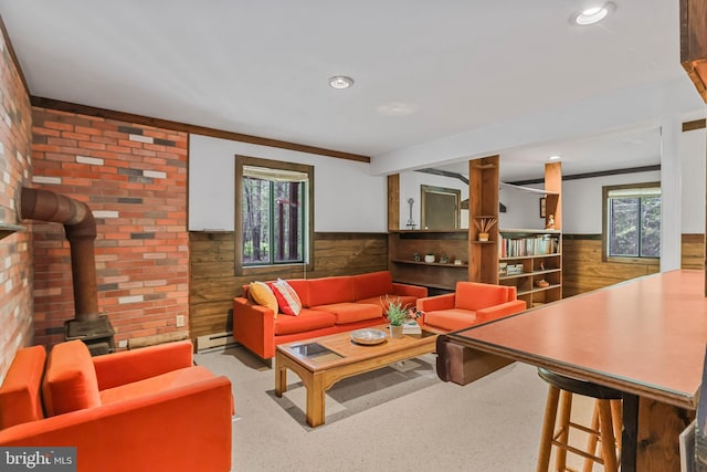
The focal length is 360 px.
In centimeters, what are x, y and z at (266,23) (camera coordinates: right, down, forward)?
(-49, -119, 204)

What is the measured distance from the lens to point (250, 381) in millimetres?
3166

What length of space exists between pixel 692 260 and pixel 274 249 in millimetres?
4212

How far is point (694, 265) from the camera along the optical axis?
9.73 ft

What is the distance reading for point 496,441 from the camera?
2248mm

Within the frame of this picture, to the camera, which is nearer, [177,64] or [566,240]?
[177,64]

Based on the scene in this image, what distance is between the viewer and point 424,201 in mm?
6262

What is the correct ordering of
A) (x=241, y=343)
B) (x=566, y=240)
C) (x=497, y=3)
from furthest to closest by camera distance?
(x=566, y=240)
(x=241, y=343)
(x=497, y=3)

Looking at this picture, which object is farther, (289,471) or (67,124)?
(67,124)

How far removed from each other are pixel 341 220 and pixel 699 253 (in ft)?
12.3

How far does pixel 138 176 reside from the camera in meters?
3.63

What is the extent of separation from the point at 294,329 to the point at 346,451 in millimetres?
1669

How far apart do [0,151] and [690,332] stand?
9.54ft

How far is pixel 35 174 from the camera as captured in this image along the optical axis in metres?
3.13

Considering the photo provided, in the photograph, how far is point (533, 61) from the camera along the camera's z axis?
2461 mm

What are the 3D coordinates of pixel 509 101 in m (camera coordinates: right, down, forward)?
(1.37, -1.18, 3.19)

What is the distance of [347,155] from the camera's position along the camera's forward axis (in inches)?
207

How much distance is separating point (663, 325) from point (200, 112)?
12.3ft

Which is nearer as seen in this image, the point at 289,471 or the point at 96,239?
the point at 289,471

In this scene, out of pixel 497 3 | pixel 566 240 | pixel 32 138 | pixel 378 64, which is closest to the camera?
pixel 497 3

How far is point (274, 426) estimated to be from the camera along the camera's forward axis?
2.43 metres

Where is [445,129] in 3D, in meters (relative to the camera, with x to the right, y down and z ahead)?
(1.03, -1.19, 4.07)

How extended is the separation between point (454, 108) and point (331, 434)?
2.88 meters
